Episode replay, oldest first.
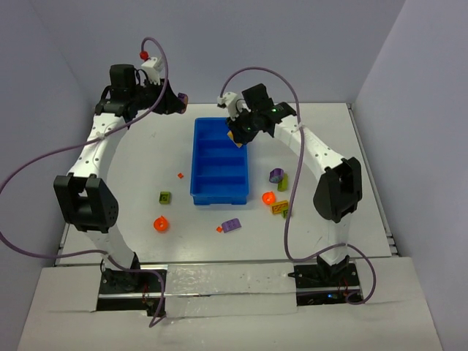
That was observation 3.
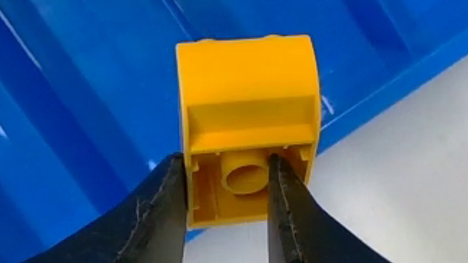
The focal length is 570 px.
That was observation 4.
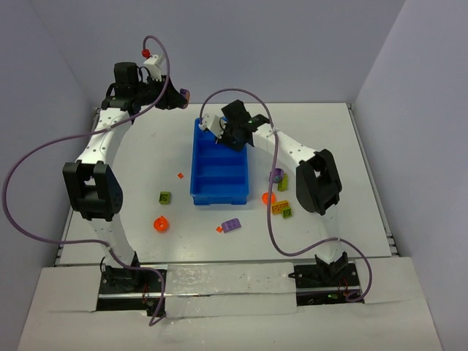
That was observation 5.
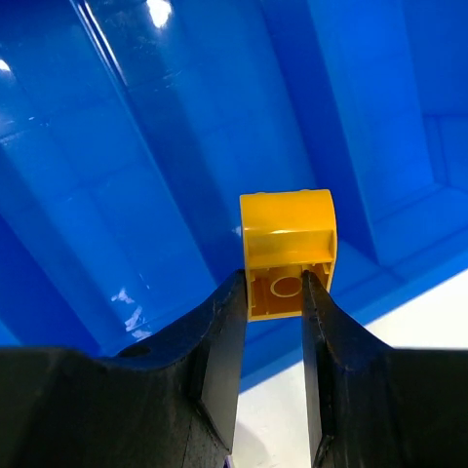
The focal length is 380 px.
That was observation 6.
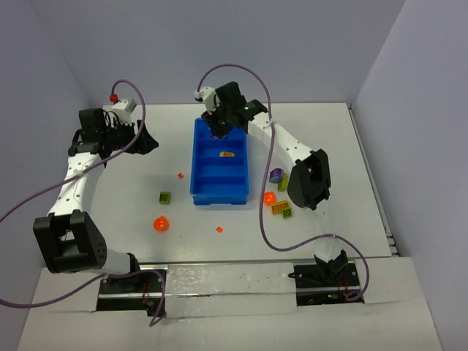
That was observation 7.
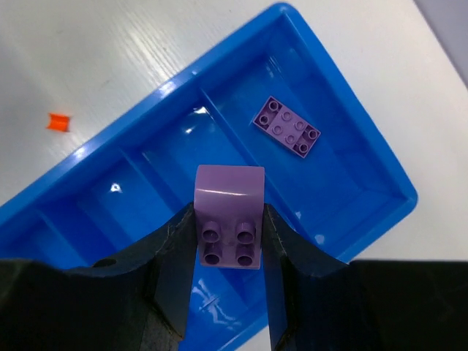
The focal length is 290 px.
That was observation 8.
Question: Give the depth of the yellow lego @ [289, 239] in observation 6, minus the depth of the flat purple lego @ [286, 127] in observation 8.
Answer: -153 millimeters

